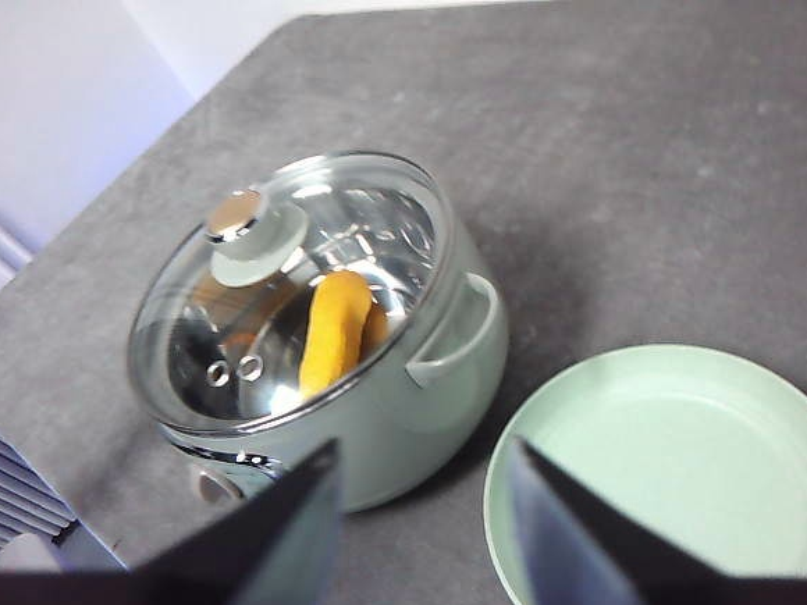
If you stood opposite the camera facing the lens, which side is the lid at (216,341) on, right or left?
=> right
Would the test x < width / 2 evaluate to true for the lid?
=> yes
